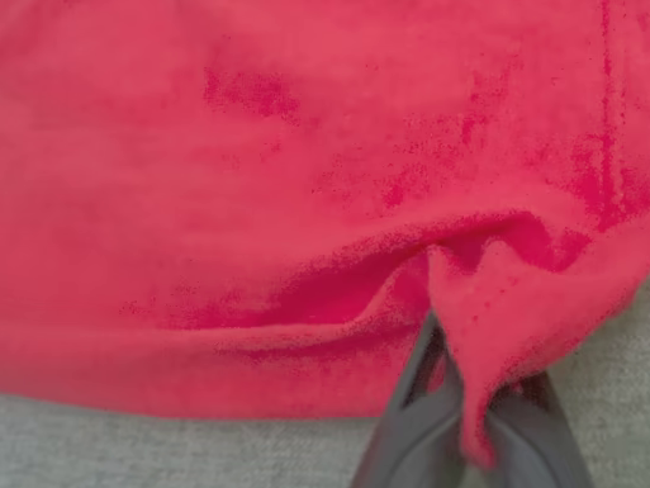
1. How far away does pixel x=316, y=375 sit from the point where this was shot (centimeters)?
Approximately 11.1 cm.
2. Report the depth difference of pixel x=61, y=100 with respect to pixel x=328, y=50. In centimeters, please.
Approximately 3.8 cm.
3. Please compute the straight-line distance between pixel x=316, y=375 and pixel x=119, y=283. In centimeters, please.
Approximately 4.6 cm.
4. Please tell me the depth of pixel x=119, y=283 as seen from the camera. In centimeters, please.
Approximately 13.4 cm.
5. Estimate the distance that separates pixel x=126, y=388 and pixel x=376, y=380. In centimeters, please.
Approximately 4.8 cm.
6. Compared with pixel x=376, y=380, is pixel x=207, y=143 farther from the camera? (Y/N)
Y.
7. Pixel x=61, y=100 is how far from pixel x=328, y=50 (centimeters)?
Approximately 7.5 cm.
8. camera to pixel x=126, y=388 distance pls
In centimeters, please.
Approximately 12.6 cm.
